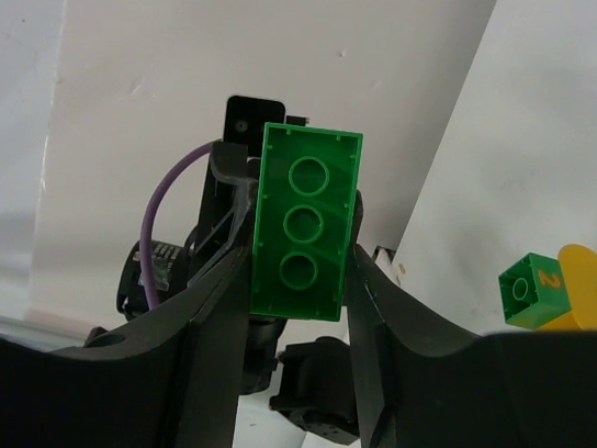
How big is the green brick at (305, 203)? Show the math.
True size: about 5.9 cm
Opposite edges: (292, 317), (314, 128)
Size in the image = sqrt((314 - 292)^2 + (317 - 128)^2) = 190 px
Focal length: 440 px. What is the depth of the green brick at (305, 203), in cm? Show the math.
Distance = focal length * true size / size in the image = 440 * 5.9 / 190 = 13.7 cm
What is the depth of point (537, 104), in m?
0.401
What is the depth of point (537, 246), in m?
0.348
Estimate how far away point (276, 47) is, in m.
0.615
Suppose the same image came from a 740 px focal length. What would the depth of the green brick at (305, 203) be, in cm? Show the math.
Distance = focal length * true size / size in the image = 740 * 5.9 / 190 = 23.0 cm
